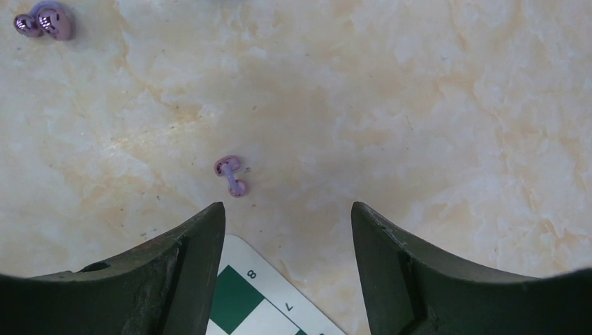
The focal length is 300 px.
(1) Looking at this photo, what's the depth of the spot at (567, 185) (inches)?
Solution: Depth: 10.3 inches.
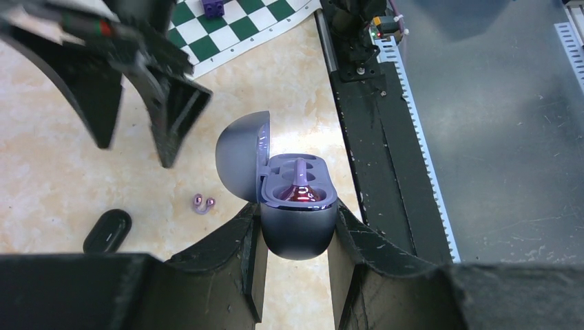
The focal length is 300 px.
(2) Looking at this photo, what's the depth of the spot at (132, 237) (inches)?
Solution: Depth: 15.3 inches.
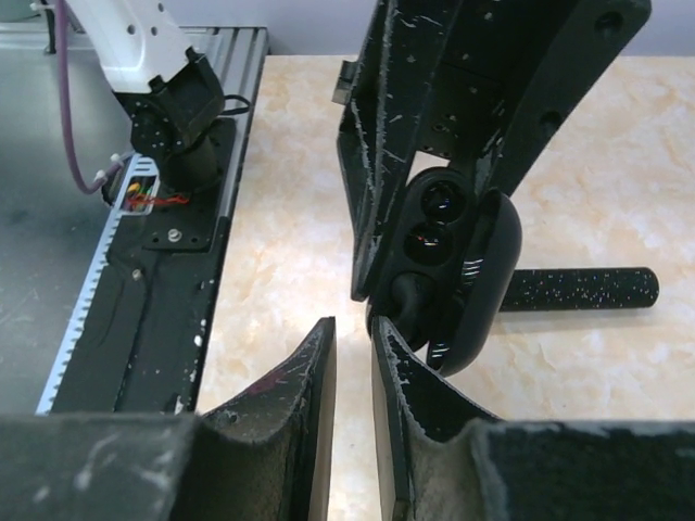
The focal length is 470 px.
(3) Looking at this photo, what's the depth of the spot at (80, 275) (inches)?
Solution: Depth: 18.8 inches.
